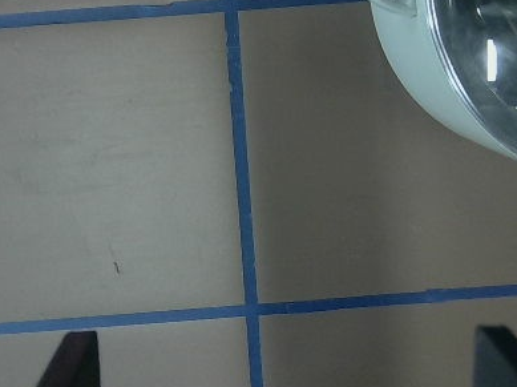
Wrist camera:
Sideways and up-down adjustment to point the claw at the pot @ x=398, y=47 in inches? 3.4 in to the right, 3.1 in up
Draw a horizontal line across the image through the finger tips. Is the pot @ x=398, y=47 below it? no
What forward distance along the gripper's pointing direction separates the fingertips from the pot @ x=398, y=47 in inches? 8.7 in
